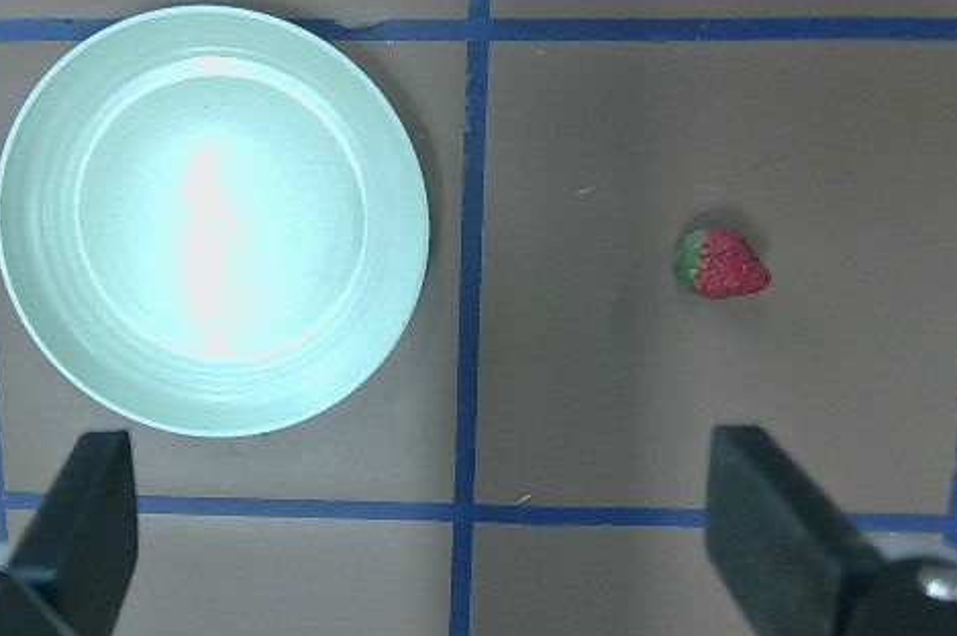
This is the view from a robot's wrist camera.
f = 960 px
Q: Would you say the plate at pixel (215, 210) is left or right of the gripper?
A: Left, that's it.
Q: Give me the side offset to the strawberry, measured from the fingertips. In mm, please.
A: Should be 142 millimeters right.
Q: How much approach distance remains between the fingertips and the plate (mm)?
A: About 284 millimeters.
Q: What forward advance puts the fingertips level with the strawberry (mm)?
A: 257 millimeters ahead.
